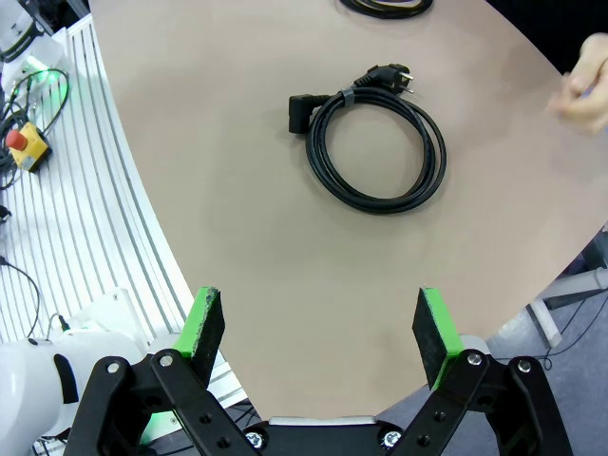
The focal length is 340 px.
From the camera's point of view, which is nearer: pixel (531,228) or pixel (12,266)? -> pixel (531,228)
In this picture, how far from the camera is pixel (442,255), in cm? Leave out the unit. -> 33.6
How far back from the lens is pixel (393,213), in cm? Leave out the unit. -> 34.8
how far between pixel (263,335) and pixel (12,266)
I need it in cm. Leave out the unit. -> 60.9
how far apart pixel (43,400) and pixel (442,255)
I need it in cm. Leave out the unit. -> 45.1
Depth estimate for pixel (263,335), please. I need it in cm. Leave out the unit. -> 33.1
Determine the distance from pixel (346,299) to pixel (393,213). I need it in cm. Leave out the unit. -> 10.1
